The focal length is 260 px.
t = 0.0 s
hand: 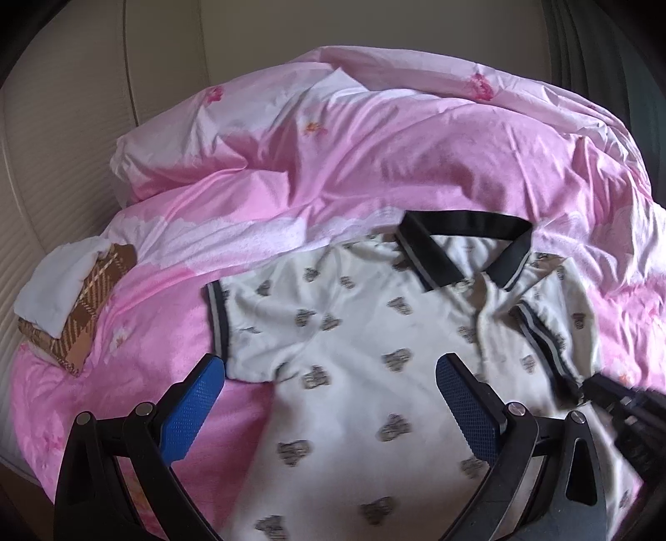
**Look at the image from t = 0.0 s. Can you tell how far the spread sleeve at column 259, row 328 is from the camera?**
Roughly 9 inches from the viewpoint.

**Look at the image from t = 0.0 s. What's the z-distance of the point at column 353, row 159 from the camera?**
16 inches or so.

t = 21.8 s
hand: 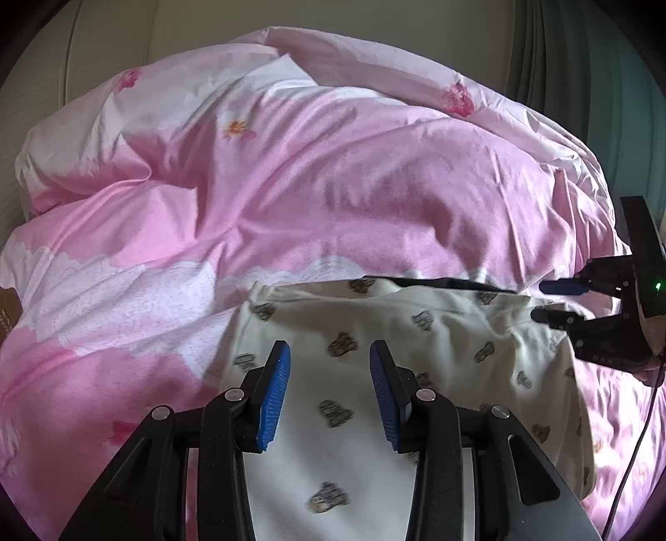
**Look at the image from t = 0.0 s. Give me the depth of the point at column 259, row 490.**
Depth: 5 inches.

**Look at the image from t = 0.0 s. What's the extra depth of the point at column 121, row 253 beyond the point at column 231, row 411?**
That's about 6 inches.

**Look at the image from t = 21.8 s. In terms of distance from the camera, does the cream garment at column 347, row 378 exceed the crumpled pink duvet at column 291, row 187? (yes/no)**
No

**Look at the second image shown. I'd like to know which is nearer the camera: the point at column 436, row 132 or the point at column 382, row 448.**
That's the point at column 382, row 448.

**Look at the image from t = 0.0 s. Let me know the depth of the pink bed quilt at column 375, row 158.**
15 inches, roughly.

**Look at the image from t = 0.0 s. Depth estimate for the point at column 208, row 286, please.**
10 inches from the camera.

